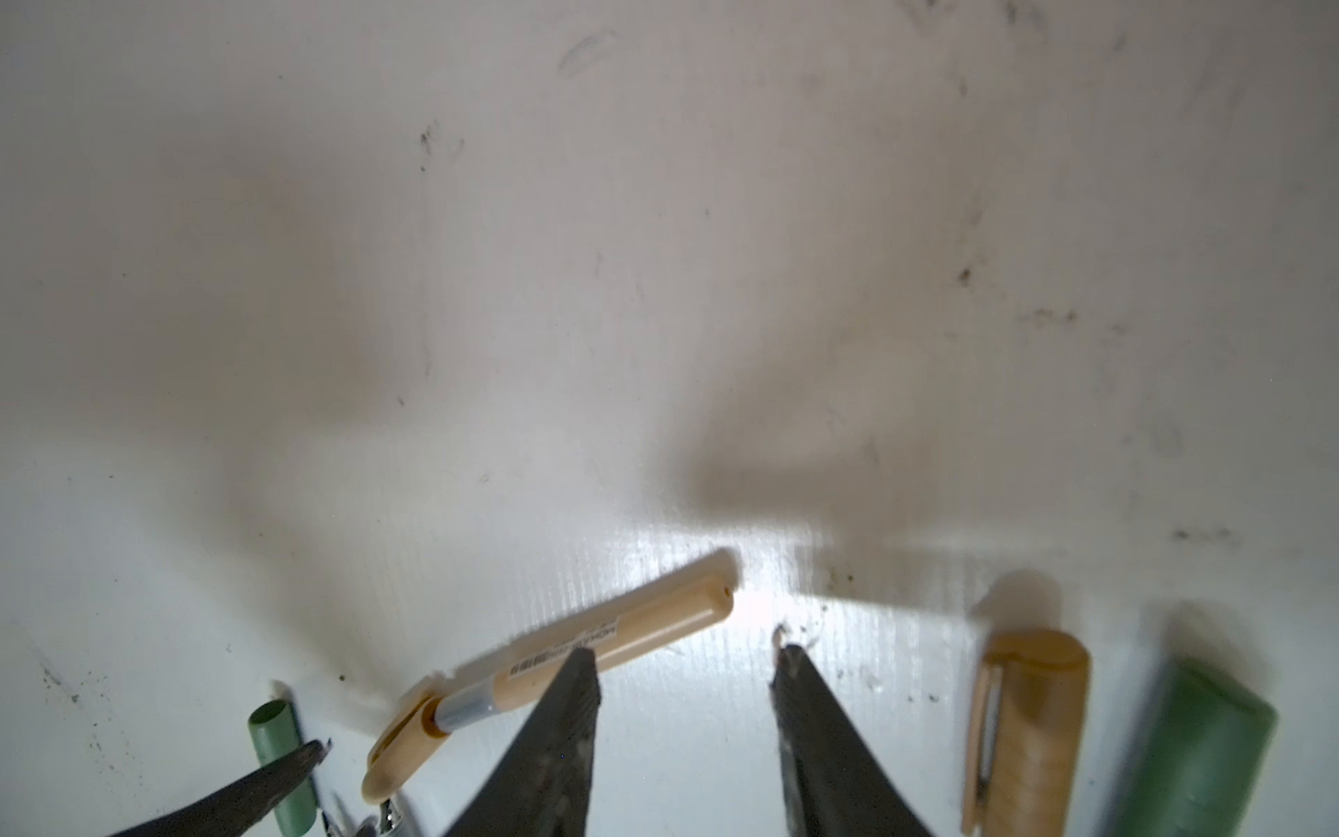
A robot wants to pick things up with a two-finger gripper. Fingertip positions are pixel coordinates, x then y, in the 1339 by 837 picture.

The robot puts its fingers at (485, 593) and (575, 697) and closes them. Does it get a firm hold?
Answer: No

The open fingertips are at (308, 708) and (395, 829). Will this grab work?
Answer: No

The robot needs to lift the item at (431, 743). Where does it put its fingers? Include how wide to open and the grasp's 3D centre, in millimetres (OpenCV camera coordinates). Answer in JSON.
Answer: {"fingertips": [[418, 674], [471, 756]], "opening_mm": 32, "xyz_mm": [-82, 99, 159]}

